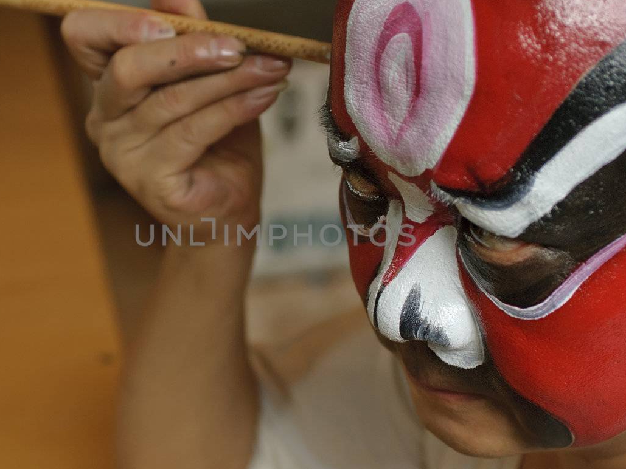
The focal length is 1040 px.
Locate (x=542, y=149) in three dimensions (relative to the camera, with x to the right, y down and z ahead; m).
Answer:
(0.10, -0.04, 0.48)

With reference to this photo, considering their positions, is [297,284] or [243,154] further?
[297,284]

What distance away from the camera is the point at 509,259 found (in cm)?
51

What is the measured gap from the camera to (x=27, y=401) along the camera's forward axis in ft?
3.06

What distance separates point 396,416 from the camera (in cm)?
88

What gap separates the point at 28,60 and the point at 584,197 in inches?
46.4

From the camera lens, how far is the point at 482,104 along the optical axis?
0.48 metres

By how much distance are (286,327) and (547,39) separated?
1.39m

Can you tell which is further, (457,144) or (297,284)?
(297,284)

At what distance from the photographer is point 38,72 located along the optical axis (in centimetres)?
148

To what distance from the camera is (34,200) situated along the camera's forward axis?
1196mm

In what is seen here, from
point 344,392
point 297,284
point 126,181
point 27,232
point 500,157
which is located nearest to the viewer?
point 500,157

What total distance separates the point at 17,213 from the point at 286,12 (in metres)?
1.08

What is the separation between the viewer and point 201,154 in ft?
2.45

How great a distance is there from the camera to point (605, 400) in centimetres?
53

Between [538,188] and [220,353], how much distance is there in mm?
415

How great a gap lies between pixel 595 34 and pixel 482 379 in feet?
0.66

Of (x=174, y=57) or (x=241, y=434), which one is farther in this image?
(x=241, y=434)

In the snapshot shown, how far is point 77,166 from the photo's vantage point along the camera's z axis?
1263 mm

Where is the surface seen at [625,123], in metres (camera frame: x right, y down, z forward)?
(0.14, -0.05, 0.47)

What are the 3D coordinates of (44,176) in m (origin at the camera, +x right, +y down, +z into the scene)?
(-0.32, -0.07, 1.24)

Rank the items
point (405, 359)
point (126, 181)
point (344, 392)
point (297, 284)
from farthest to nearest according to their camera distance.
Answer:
point (297, 284), point (344, 392), point (126, 181), point (405, 359)

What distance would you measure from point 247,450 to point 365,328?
149 mm
